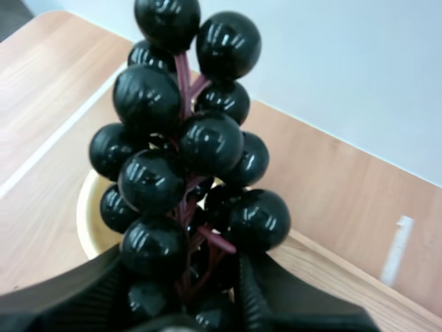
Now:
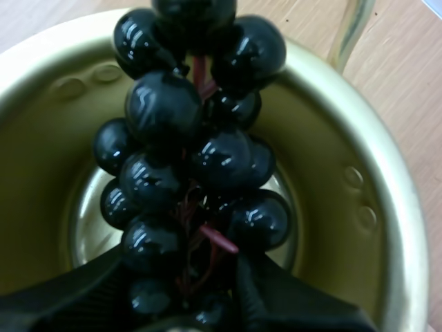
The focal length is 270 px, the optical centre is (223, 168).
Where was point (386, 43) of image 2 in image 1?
[249, 123]
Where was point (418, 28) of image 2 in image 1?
[262, 114]
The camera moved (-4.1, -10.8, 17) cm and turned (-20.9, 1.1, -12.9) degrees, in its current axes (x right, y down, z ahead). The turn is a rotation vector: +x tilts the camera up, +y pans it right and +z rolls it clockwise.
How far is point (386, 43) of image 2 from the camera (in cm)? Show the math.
In image 1: (249, 123)
Lens distortion: small
Without the rotation = (249, 123) rotated by (20.9, -1.1, 12.9) degrees = (270, 19)
Disparity in x = 270 - 386 = -116 px
Pixels from centre = 270 - 223 = 47 px
Depth = (focal length · move right - pixels from centre · move ahead) / disparity = (270 · (-4.1) - 47 · 17) / (-116) = (-1107 - 799) / (-116) = -1906 / (-116) = 16.4 cm
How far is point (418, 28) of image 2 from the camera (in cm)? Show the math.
In image 1: (262, 114)
Lens distortion: small
Without the rotation = (262, 114) rotated by (20.9, -1.1, 12.9) degrees = (287, 11)
Disparity in x = 287 - 418 = -131 px
Pixels from centre = 287 - 223 = 64 px
Depth = (focal length · move right - pixels from centre · move ahead) / disparity = (270 · (-4.1) - 64 · 17) / (-131) = (-1107 - 1088) / (-131) = -2195 / (-131) = 16.8 cm
